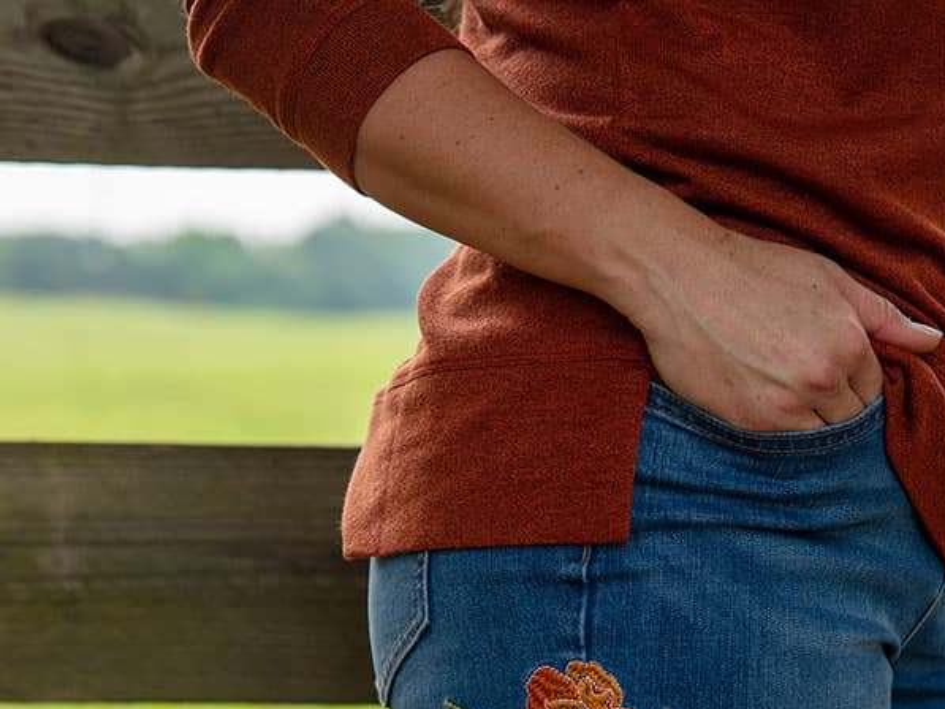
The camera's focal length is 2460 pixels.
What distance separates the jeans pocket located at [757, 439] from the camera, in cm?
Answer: 127.1 cm
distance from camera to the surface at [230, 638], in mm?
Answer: 1752 mm
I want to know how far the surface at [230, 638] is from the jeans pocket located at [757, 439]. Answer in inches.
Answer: 23.8 in
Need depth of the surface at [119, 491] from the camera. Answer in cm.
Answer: 173.4 cm
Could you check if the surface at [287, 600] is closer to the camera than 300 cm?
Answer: yes
